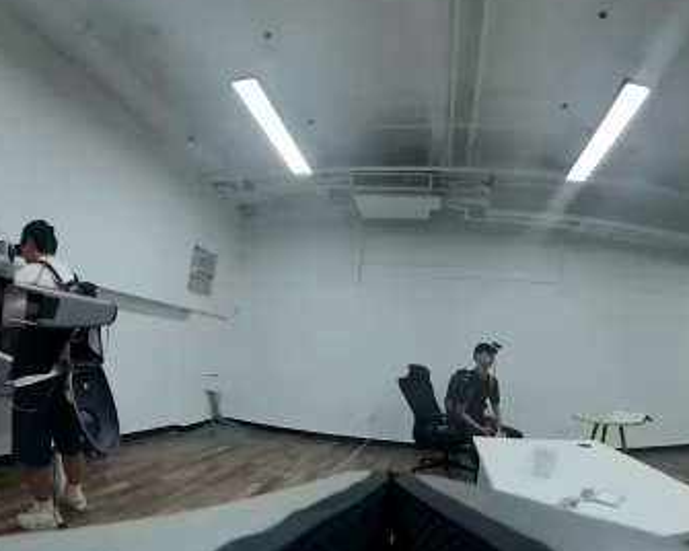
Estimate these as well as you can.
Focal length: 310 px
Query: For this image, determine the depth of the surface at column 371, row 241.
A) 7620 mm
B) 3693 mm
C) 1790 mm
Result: B)
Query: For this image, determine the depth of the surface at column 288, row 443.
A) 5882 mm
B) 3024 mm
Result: B)
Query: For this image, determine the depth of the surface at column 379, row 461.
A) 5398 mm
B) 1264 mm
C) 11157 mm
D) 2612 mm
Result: D)
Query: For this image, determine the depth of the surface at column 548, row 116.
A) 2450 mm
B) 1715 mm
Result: A)
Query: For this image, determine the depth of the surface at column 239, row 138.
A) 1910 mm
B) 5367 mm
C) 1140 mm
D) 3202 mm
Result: D)
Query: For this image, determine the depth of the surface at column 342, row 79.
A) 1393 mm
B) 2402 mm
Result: B)
